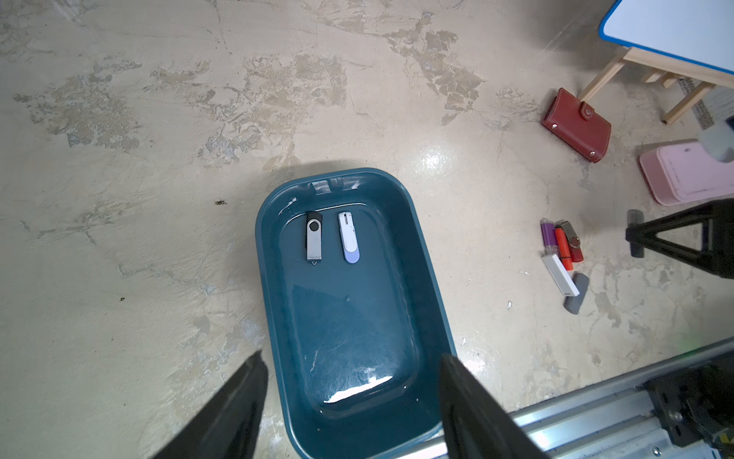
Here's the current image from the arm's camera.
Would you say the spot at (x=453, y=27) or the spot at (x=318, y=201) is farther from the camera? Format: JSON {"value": "spot at (x=453, y=27)"}
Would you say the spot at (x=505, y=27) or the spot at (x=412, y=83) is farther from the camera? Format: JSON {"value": "spot at (x=505, y=27)"}
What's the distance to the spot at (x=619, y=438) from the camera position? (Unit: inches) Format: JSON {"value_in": 12.5}
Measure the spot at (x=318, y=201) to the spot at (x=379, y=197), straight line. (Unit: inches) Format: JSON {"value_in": 2.9}
